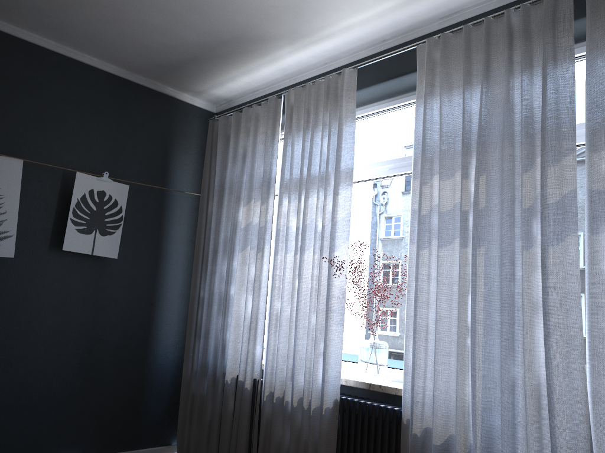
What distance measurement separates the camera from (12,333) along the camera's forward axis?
3477 millimetres

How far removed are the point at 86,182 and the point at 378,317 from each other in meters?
2.27

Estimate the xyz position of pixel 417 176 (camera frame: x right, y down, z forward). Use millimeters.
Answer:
(629, -319, 2866)

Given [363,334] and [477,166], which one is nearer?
[477,166]

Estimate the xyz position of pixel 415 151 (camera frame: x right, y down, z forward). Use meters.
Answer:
(0.63, -0.46, 2.91)

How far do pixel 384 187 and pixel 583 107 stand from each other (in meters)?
1.26

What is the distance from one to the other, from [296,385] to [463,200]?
1.51 meters

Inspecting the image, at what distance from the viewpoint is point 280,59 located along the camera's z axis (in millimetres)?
3762

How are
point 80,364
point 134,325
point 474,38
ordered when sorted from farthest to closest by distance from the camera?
point 134,325 > point 80,364 > point 474,38

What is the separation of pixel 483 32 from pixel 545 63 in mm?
411

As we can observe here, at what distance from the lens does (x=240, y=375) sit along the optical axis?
3662 mm

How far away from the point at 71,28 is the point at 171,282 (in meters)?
2.02

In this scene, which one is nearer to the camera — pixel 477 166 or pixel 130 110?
pixel 477 166

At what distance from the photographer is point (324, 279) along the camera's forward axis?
3.19 metres

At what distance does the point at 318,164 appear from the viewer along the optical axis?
3.45 meters

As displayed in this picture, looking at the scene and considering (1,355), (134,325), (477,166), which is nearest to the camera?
(477,166)

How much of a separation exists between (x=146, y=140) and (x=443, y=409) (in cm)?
306

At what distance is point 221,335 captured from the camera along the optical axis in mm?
3868

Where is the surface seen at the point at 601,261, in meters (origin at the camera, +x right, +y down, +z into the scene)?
(1.23, 0.11, 2.15)

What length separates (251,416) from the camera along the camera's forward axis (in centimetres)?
355

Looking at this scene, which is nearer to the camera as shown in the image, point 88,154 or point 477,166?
point 477,166

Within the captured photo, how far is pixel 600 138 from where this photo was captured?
2233mm

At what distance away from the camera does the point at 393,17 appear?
10.3ft
